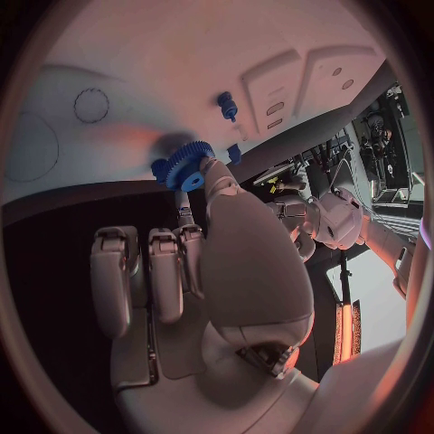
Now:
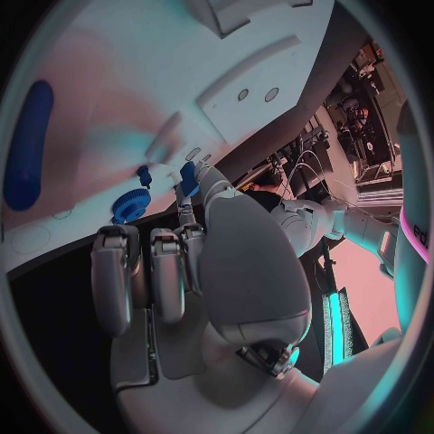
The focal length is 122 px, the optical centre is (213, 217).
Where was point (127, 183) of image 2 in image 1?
[198, 111]
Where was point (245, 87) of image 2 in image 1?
[340, 68]
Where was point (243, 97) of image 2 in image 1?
[334, 76]
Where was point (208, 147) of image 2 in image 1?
[284, 112]
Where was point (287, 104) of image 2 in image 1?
[346, 101]
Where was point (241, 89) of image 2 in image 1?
[337, 68]
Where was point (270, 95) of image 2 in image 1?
[345, 85]
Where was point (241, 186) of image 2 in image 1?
[261, 182]
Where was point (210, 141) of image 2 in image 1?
[290, 105]
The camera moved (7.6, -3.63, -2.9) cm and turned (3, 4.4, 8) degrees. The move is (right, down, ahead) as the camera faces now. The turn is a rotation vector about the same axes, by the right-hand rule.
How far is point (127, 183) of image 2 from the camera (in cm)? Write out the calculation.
In image 1: (198, 111)
Lens distortion: too large to triangulate
Estimated depth ≈ 12.7 cm
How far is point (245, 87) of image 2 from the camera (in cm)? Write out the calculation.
In image 1: (340, 68)
Lens distortion: too large to triangulate
Estimated depth ≈ 8.8 cm
